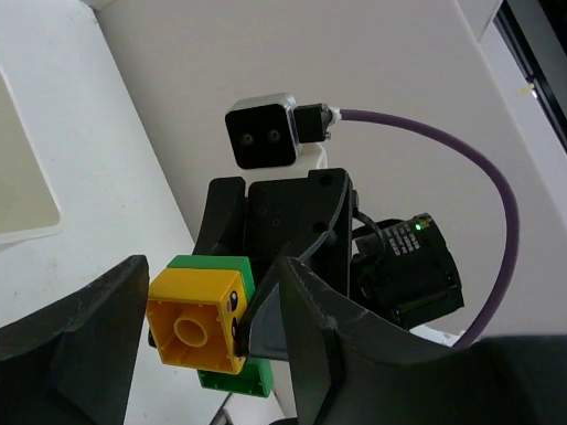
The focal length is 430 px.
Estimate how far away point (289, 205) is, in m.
0.25
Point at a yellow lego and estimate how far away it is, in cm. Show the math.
Position in the image: (195, 305)
Opposite edges: (195, 368), (197, 270)
Size in the image = √((197 − 195)² + (368 − 270)²) = 98 px
Physical size ≈ 3.6 cm
Distance from the camera = focal length × physical size ÷ size in the image = 430 × 3.6 ÷ 98 = 15.8 cm
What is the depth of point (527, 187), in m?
0.64
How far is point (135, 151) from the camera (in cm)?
68.6
